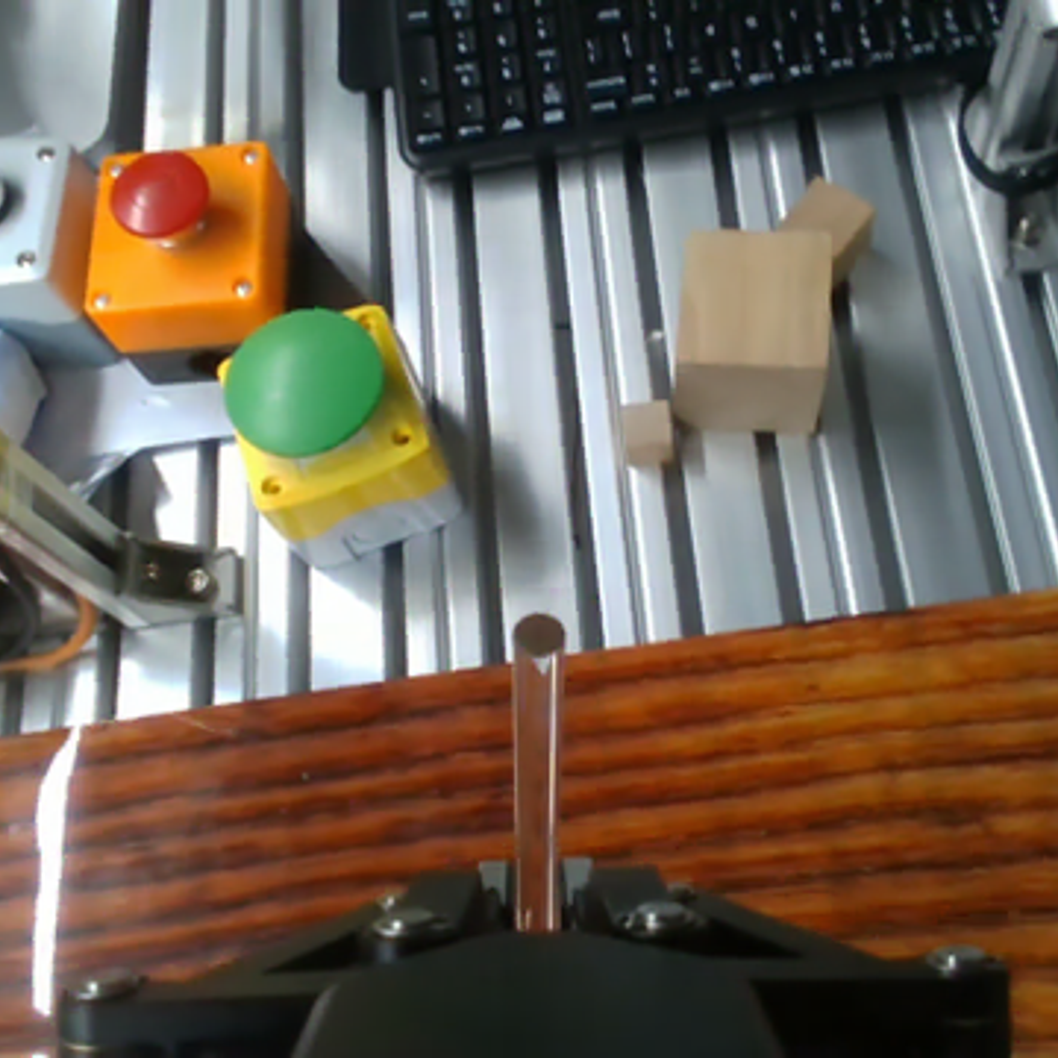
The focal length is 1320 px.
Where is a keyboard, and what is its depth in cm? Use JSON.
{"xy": [533, 77], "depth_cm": 59.9}
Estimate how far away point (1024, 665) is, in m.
0.491
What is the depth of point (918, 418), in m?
0.537
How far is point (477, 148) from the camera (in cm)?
59.3
